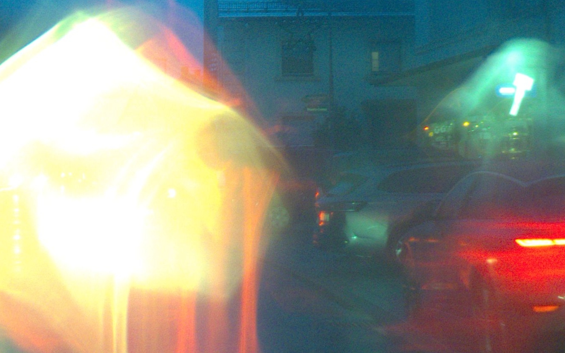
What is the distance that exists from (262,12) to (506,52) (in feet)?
68.8

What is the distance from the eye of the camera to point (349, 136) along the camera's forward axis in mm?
48646

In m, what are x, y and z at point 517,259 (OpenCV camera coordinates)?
(1.61, 0.57, 10.01)

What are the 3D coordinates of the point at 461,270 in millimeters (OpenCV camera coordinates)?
(1432, 748, 11700)

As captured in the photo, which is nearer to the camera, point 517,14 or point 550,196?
point 550,196

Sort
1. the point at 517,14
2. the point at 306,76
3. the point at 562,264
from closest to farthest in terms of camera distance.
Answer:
the point at 562,264
the point at 517,14
the point at 306,76

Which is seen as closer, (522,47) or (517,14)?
(522,47)

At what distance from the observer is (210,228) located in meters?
32.0

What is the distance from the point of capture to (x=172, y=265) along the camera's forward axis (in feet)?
105

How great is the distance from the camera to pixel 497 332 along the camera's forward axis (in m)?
10.1

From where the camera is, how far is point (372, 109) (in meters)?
50.9

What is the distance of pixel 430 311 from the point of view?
527 inches

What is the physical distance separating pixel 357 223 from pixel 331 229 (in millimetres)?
411

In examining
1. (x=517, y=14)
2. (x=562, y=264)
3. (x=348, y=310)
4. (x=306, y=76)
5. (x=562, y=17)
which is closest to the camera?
(x=562, y=264)

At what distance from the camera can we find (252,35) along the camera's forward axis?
50.6m

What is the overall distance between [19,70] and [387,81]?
42.8 ft

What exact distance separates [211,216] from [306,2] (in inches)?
788

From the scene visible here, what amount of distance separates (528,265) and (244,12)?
134 ft

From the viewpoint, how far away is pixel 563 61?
2987cm

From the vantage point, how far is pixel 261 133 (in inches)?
1992

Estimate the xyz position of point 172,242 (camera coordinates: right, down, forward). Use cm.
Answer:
(-240, 143, 3193)

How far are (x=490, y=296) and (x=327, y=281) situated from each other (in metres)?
8.03
